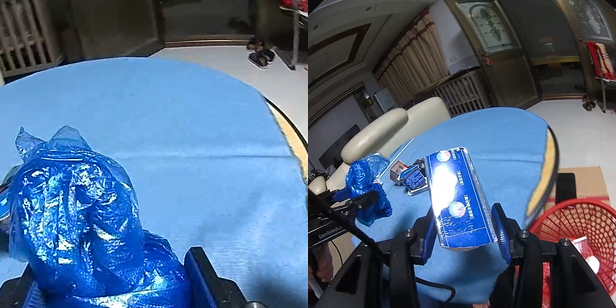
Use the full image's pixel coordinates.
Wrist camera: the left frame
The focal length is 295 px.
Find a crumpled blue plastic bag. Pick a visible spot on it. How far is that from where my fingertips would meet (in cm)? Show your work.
Where the fingertips would meet: at (116, 254), depth ≈ 13.1 cm
Crumpled blue plastic bag: at (98, 252), depth ≈ 9.7 cm
Ahead = object depth - fingertip depth = 9.7 - 13.1 = -3.4 cm
Right of the fingertips ≈ -0.6 cm
Down from the fingertips ≈ -1.0 cm
Total distance = sqrt(ahead^2 + right^2 + down^2) = sqrt((-3.4)^2 + (-0.6)^2 + (-1.0)^2) = 3.6 cm
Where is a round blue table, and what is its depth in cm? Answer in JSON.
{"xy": [165, 118], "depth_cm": 47.1}
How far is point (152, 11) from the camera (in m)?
2.196
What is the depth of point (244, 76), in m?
1.827
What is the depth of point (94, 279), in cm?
9.5
